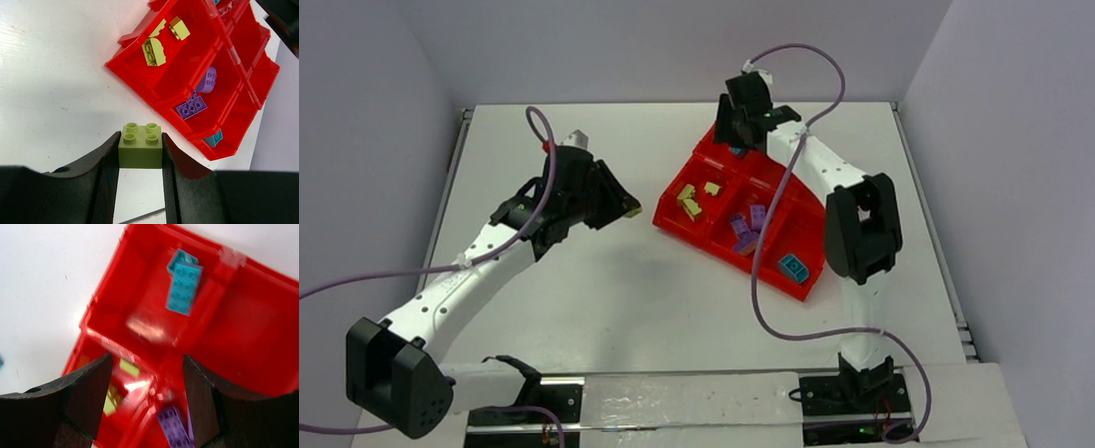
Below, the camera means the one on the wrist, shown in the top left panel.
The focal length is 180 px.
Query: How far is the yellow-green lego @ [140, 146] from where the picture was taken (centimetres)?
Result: Roughly 12.0 cm.
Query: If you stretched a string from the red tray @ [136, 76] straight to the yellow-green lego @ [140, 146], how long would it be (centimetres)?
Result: It comes to 17.9 cm.
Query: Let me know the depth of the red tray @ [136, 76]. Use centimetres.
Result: Maybe 28.1 cm.
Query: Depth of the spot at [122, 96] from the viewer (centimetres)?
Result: It's 32.5 cm away.
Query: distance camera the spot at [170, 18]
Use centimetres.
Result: Close to 34.2 cm.
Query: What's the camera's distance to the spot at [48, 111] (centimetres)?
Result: Estimated at 26.2 cm.
